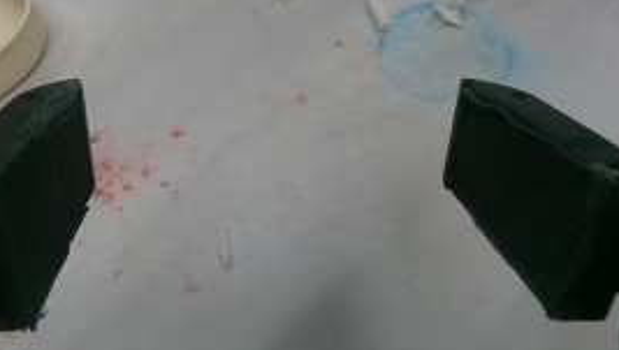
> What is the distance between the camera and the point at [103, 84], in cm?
19.5 centimeters
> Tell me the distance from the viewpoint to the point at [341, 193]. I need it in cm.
15.7 centimeters
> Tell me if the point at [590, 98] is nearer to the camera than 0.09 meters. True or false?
False
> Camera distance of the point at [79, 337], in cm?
14.0 centimeters
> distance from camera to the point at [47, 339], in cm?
14.0 centimeters
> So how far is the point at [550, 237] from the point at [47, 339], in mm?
132 millimeters
